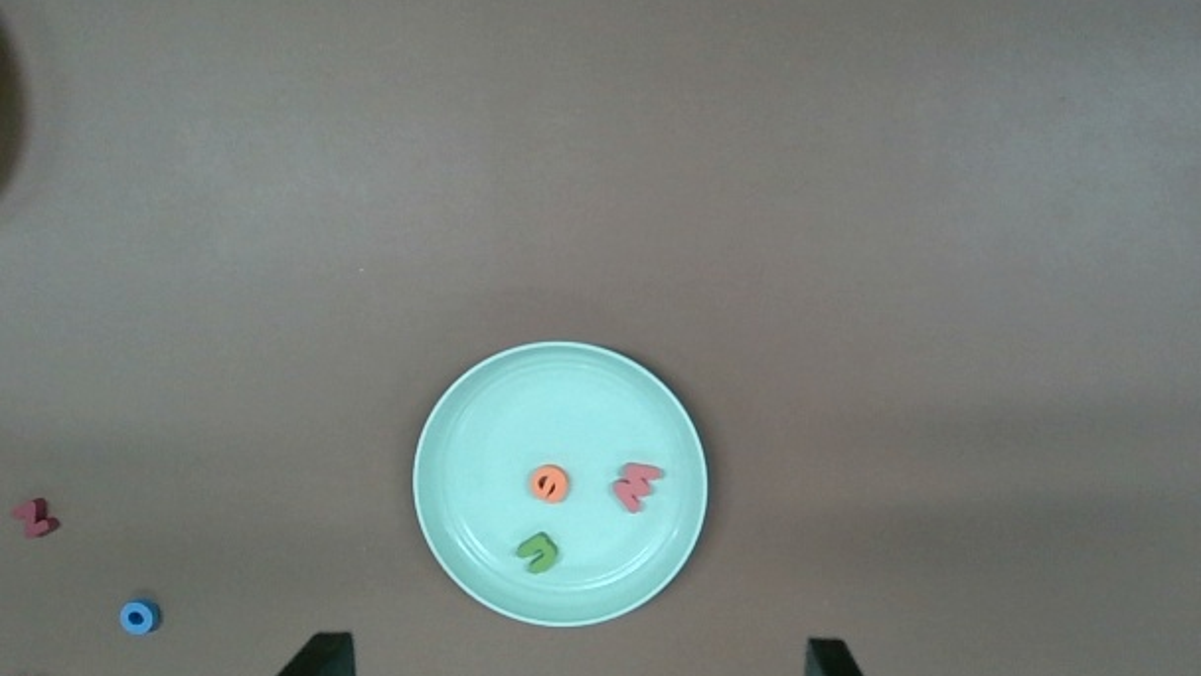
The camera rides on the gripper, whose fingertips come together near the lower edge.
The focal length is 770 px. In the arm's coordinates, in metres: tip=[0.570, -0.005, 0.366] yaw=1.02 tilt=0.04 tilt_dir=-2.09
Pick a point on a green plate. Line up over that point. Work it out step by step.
Green plate: pixel (475, 532)
Going straight down, the gripper lands at: (637, 403)
Gap right in the picture ~ -0.116 m
Gap up in the picture ~ -0.092 m
Picture right, in the arm's axes = (cos(yaw), sin(yaw)) = (cos(1.02), sin(1.02)) = (0.523, 0.852)
Picture up, in the arm's axes = (-sin(yaw), cos(yaw)) = (-0.852, 0.523)
Move = gap right * picture right + gap up * picture up = -0.116 * (0.523, 0.852) + (-0.092) * (-0.852, 0.523) = (0.018, -0.147) m
Target = tip + move = (0.570, -0.005) + (0.018, -0.147) = (0.588, -0.152) m
Length of the move = sqrt(0.018**2 + (-0.147)**2) = 0.148 m
Lined up already (within 0.02 m)? 0.148 >= 0.02, so no
